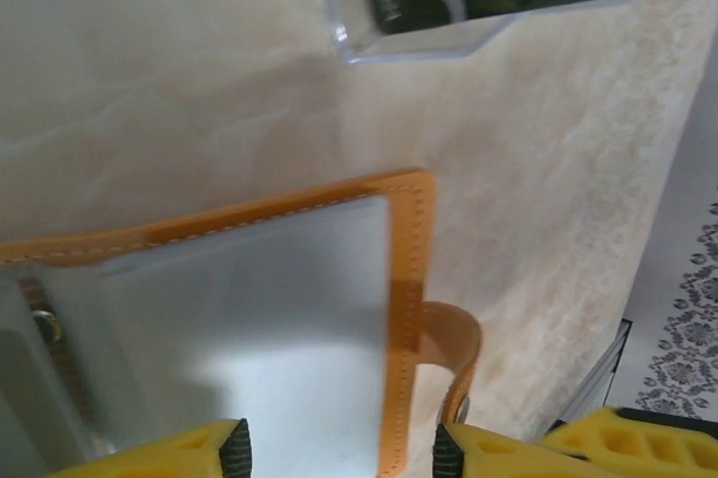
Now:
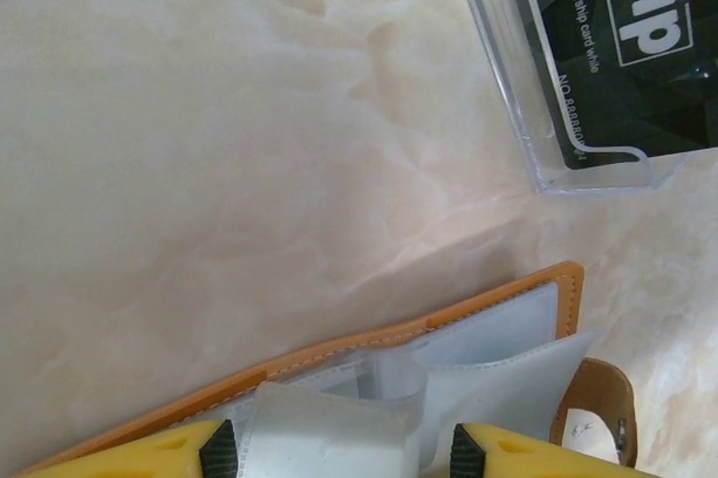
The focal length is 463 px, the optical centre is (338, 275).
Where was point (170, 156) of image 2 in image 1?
out of view
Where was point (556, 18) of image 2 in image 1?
out of view
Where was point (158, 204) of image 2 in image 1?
out of view
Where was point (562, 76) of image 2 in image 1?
out of view
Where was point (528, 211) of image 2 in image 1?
[326, 82]
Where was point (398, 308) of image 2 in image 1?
[119, 191]
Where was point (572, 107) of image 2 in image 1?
out of view
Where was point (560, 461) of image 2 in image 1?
on the gripper
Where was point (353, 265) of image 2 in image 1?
[16, 106]
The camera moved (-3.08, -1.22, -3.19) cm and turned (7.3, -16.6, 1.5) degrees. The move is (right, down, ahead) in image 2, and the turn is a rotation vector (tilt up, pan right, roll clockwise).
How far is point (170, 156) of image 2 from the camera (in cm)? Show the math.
In image 1: out of view, so can't triangulate
Depth by eye ~ 8.8 cm
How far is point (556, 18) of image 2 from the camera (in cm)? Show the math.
In image 1: out of view, so can't triangulate
Depth by eye ~ 11.5 cm
